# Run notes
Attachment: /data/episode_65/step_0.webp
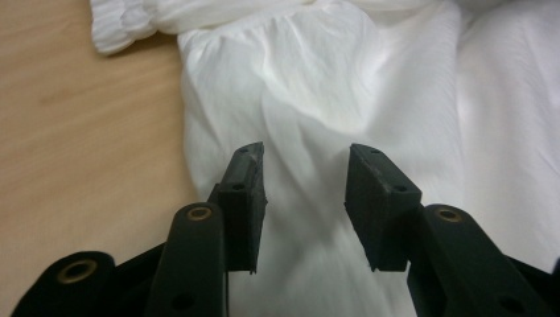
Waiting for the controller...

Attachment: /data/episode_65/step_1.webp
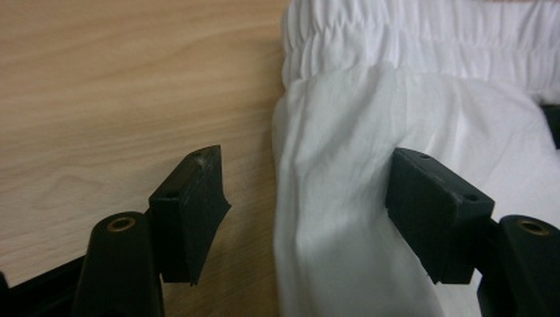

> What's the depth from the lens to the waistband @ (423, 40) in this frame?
14.0 centimeters
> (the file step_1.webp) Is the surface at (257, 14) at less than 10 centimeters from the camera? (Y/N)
N
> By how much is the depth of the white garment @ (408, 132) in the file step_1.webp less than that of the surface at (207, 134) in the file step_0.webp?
3.4 centimeters
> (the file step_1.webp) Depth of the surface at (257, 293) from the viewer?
10.2 centimeters
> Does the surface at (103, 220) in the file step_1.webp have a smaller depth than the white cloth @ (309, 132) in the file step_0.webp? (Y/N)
Y
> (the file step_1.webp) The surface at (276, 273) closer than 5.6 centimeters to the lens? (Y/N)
N
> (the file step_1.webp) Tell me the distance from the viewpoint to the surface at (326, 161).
9.3 centimeters
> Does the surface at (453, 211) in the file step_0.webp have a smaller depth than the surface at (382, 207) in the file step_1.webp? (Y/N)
Y
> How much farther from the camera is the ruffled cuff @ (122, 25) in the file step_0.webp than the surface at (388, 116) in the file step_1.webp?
8.6 centimeters
